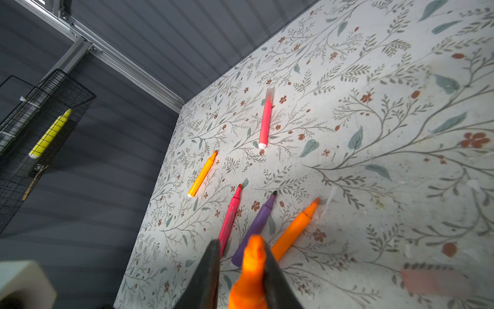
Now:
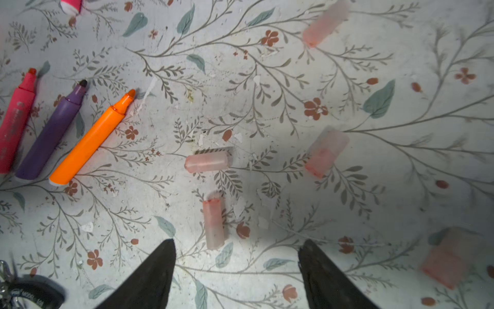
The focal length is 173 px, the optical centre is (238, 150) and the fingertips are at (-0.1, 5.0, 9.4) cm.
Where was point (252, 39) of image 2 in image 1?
[446, 144]
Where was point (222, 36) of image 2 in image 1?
[403, 145]
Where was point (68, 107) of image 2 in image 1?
[265, 210]
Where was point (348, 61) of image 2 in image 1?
out of view
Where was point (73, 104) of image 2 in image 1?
[268, 208]
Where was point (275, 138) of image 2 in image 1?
out of view
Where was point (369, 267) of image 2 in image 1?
out of view
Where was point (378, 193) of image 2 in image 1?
out of view
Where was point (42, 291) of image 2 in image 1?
out of view
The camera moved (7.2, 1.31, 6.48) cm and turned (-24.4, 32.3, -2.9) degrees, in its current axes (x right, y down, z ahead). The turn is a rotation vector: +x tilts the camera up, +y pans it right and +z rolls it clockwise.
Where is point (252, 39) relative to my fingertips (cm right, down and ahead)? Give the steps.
Match in image 1: (446, 144)
Lens distortion: small
Corrected for the turn = (446, 144) rotated by (24.4, -32.3, 2.9) degrees = (303, 85)
Parallax in x = 303 − 252 = 51 px
Pixels from centre = 303 − 238 = 65 px
Depth = (focal length × move right − pixels from centre × move ahead) ÷ parallax = (173 × 7.2 − 65 × 6.48) ÷ 51 = (1245.6 − 421.2) ÷ 51 = 824.4 ÷ 51 = 16.2 cm
Right of the camera ≈ 1.4 cm
Down from the camera ≈ -9.7 cm
Offset = (right, down, depth) − fingertips = (1.4, -9.7, 16.2) − (-0.1, 5.0, 9.4) = (1.5, -14.7, 6.8) cm
Between the fingers? no
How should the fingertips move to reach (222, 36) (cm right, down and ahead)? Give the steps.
Match in image 1: (403, 145)
Lens distortion: small
Corrected for the turn = (403, 145) rotated by (24.4, -32.3, 2.9) degrees = (280, 81)
Parallax in x = 280 − 222 = 58 px
Pixels from centre = 280 − 238 = 42 px
Depth = (focal length × move right − pixels from centre × move ahead) ÷ parallax = (173 × 7.2 − 42 × 6.48) ÷ 58 = (1245.6 − 272.16) ÷ 58 = 973.44 ÷ 58 = 16.8 cm
Right of the camera ≈ -1.5 cm
Down from the camera ≈ -10.4 cm
Offset = (right, down, depth) − fingertips = (-1.5, -10.4, 16.8) − (-0.1, 5.0, 9.4) = (-1.4, -15.4, 7.4) cm
Between the fingers? no
